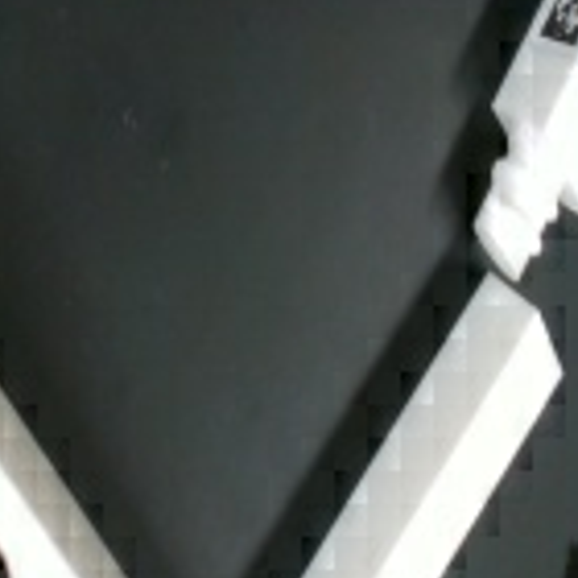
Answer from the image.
**Tell me how far into the scene the long white edge bar @ (394, 493) sits, measured from the camera.**
~25.4 centimeters.

**What is the distance between the camera and the point at (542, 452)?**
~29.8 centimeters.

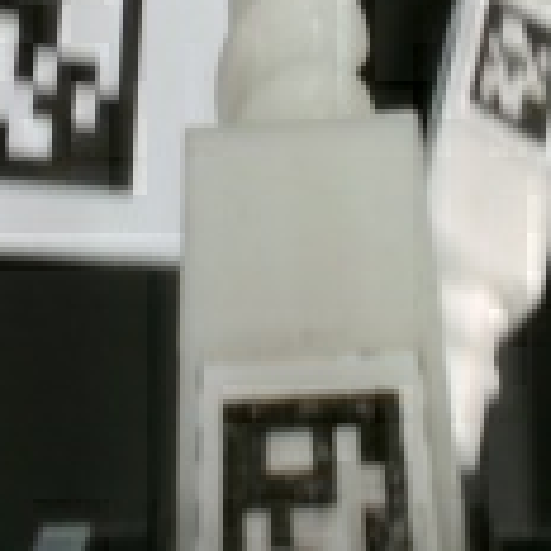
**Tell me how far into the scene the point at (543, 320) sits, measured from the camera.**
~21.2 centimeters.

**What is the distance between the camera and the point at (534, 35)?**
~19.4 centimeters.

